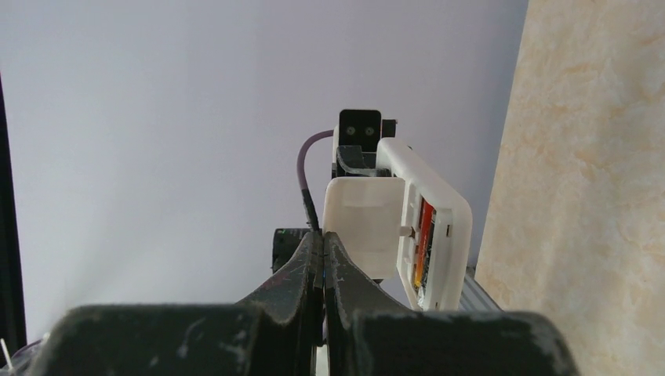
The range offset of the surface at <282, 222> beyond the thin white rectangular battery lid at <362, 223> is 21.3 inches.
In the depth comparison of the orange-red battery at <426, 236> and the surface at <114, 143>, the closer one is the orange-red battery at <426, 236>.
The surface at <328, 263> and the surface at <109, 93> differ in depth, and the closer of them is the surface at <328, 263>.
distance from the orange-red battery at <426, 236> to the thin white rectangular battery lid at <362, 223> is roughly 1.1 inches
